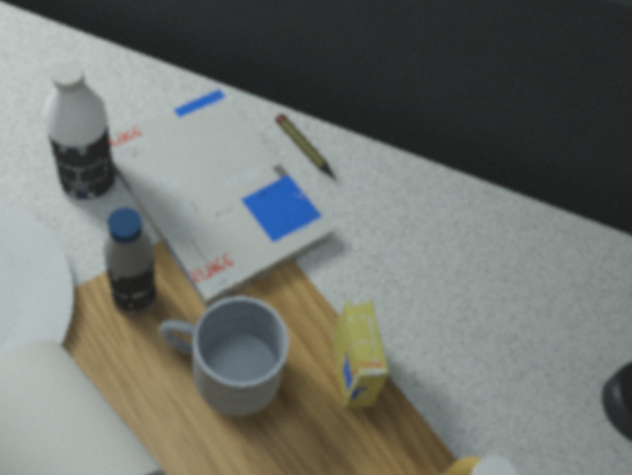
- the surface at (230, 78) z-depth: 1018 millimeters
- distance the surface at (346, 387) to the surface at (278, 69): 418 millimeters
- camera proximity the surface at (278, 69) vs the surface at (346, 387): The surface at (346, 387)
- the surface at (283, 126) camera distance: 930 millimeters
- distant one of the surface at (164, 180), the surface at (44, 417): The surface at (164, 180)
